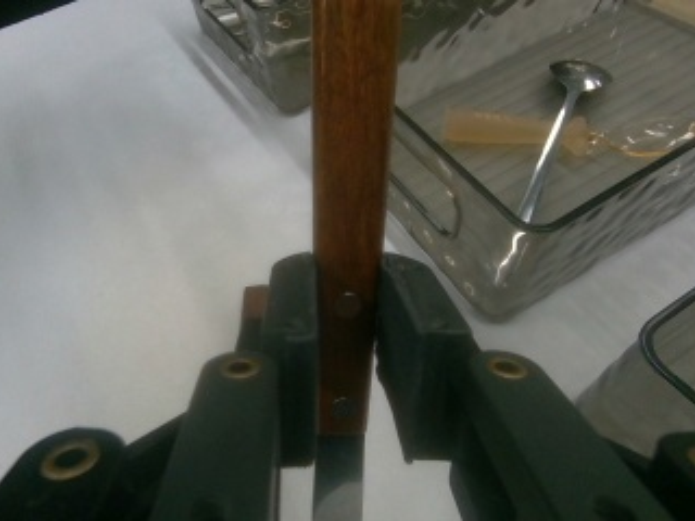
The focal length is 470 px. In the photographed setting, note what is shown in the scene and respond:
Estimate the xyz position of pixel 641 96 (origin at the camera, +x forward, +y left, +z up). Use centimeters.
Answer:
(30.0, -17.6, 9.9)

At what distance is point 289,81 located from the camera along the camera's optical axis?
11.71 inches

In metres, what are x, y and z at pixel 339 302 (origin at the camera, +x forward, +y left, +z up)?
(0.090, 0.002, -0.008)

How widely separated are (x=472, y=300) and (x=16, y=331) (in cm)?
23.9

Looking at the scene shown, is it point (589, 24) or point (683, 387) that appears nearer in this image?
point (683, 387)

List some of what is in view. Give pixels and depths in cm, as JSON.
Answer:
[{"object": "handle", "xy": [350, 163], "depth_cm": 8.1}]

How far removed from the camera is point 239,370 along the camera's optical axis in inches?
2.62

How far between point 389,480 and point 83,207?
0.787ft

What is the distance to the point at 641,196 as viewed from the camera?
0.627ft

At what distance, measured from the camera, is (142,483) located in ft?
0.193

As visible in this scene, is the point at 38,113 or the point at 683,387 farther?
the point at 38,113

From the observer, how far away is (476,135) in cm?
28.0

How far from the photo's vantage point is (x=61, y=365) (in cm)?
22.8

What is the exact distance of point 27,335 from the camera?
0.781 feet

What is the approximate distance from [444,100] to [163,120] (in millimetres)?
193

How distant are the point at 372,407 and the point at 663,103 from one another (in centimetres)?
25.1

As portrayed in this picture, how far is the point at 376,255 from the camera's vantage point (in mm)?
88

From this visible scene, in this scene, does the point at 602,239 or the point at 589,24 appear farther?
the point at 589,24
